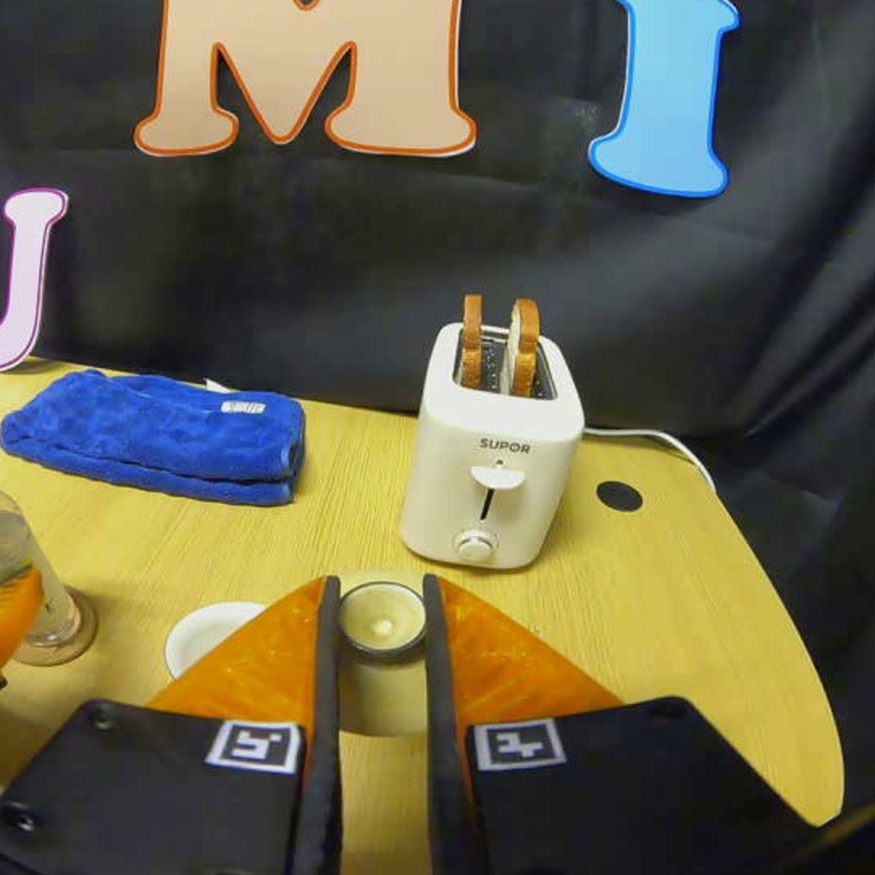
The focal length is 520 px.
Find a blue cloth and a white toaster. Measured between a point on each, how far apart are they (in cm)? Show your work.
Blue cloth: pixel (170, 436), depth ≈ 50.9 cm
White toaster: pixel (493, 449), depth ≈ 35.3 cm
Difference across the image ≈ 30.4 cm
Depth difference = 50.9 - 35.3 = 15.6 cm
Straight-line distance = √(difference across the image² + depth difference²) = √(30.4² + 15.6²) = 34.2 cm
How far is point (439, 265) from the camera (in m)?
0.582
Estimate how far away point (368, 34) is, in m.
0.446
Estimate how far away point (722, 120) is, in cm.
42.1
